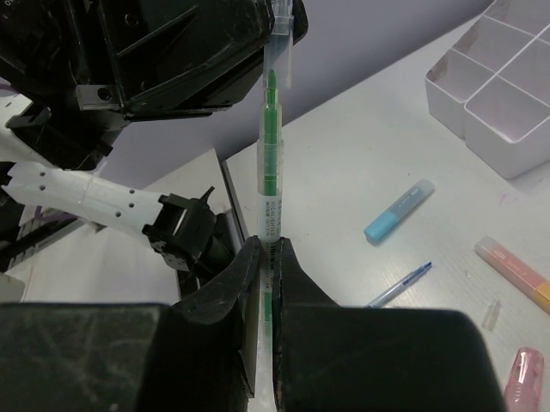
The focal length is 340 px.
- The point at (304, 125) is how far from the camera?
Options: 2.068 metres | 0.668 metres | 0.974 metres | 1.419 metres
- 0.668 metres
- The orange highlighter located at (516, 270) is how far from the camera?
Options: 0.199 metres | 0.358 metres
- 0.358 metres
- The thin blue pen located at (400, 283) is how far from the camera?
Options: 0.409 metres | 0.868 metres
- 0.409 metres
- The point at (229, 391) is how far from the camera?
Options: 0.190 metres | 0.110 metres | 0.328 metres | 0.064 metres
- 0.064 metres
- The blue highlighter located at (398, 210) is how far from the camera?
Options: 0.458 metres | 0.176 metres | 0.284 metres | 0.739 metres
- 0.458 metres
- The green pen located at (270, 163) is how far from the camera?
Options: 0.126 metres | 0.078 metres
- 0.126 metres
